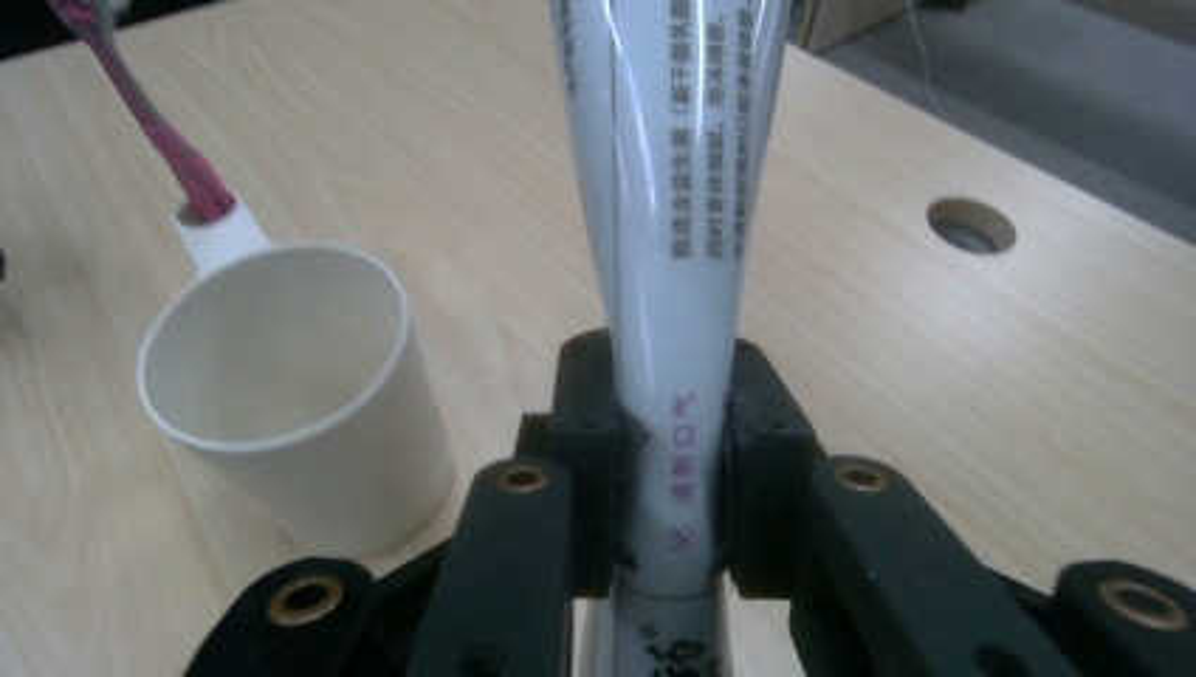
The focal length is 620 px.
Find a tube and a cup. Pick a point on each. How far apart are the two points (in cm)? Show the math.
Tube: pixel (644, 105), depth ≈ 7.2 cm
Cup: pixel (283, 387), depth ≈ 23.2 cm
Gap in the image plane ≈ 13.3 cm
Depth gap = 23.2 − 7.2 = 16.0 cm
Straight-line distance = √(gap in the image plane² + depth gap²) = √(13.3² + 16.0²) = 20.8 cm
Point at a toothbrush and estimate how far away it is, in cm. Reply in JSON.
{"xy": [196, 179], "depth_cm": 20.4}
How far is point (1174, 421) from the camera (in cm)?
28.2
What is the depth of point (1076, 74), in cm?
167.7
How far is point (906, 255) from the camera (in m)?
0.343
